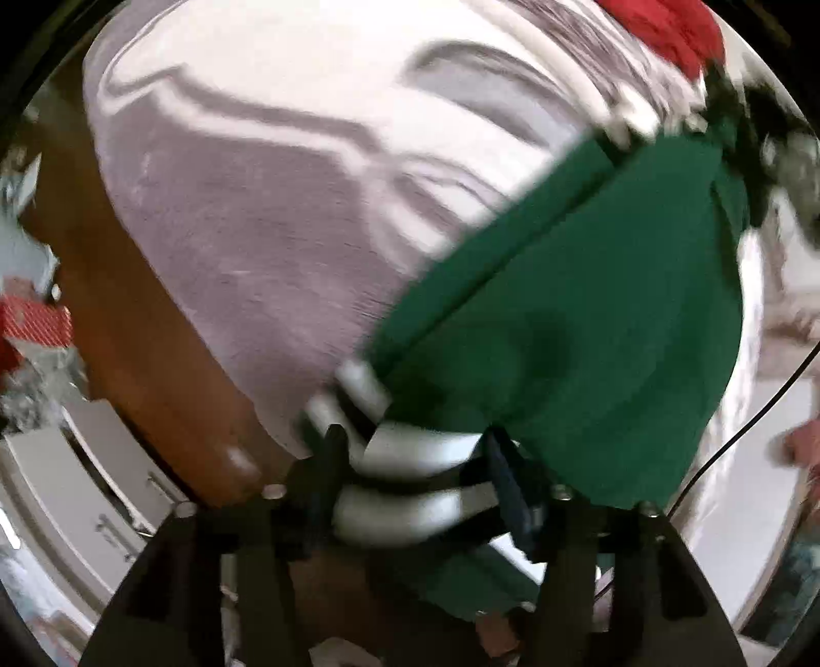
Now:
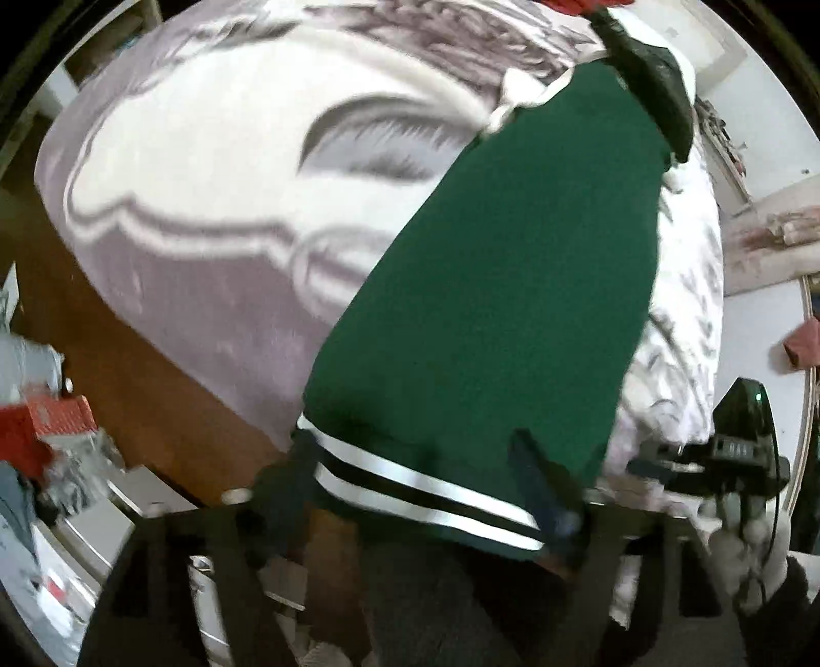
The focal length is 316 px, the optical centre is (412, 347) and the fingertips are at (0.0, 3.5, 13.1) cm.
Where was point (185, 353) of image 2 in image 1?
[177, 267]
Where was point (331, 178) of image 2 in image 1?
[437, 103]
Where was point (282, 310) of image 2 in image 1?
[334, 233]
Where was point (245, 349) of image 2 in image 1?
[262, 276]
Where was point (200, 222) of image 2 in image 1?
[253, 100]
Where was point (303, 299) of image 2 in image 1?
[368, 225]
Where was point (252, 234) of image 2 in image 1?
[321, 128]
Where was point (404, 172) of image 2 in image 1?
[521, 131]
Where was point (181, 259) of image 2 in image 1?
[215, 136]
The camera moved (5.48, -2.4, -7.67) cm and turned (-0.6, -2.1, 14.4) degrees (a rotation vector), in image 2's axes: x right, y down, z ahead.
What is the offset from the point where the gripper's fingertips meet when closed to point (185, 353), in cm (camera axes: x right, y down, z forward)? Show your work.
Match in image 1: (177, 267)
Lens distortion: too large to triangulate
Estimated depth ≈ 25.3 cm
Right of the camera ≈ -22.4 cm
Down from the camera ≈ 0.6 cm
Offset = (right, down, depth) − fingertips = (-22.4, 0.6, 25.3) − (0.0, 3.5, 13.1) = (-22.4, -2.9, 12.2) cm
Between the fingers? no
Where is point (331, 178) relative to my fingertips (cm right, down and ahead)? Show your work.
Match in image 1: (437, 103)
Lens distortion: too large to triangulate
Estimated depth ≈ 25.4 cm
Right of the camera ≈ -7.4 cm
Down from the camera ≈ -15.5 cm
Offset = (right, down, depth) − fingertips = (-7.4, -15.5, 25.4) − (0.0, 3.5, 13.1) = (-7.4, -19.0, 12.3) cm
Between the fingers? no
